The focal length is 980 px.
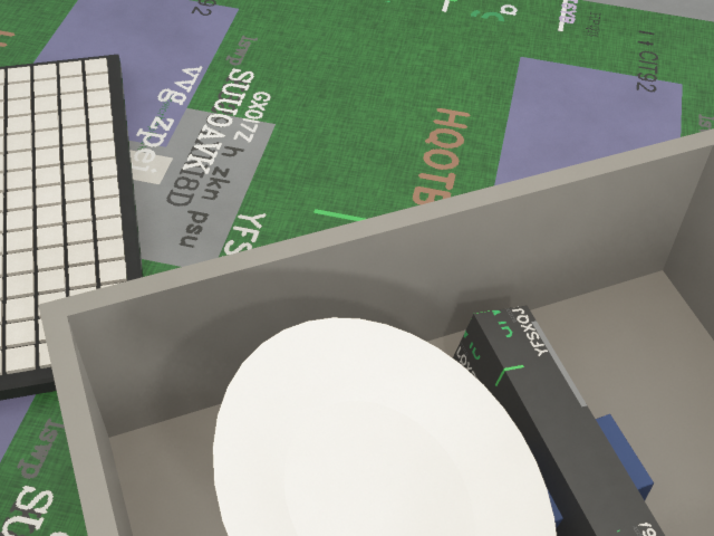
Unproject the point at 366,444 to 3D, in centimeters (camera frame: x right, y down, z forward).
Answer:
(0.5, 8.6, 47.7)

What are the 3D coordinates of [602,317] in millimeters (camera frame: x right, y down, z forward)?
(161, 33, 639)

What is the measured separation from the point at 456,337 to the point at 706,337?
6.43 inches

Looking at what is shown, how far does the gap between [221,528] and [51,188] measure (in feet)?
0.912

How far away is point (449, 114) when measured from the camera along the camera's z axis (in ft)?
2.517

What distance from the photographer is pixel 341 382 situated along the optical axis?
1.597 feet

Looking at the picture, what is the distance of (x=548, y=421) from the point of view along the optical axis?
532mm

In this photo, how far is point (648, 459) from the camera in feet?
1.878

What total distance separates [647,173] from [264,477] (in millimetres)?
294

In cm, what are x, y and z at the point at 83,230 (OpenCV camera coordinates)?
(-18.1, -2.5, 66.0)

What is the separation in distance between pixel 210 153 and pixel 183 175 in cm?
2.9

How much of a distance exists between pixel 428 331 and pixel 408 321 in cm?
2.3

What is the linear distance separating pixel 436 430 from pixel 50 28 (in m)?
0.517

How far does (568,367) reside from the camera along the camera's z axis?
0.613m

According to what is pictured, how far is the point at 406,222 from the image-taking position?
53.1cm

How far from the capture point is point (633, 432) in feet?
1.915

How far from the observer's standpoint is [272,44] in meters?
0.818

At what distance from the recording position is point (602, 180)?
562 millimetres
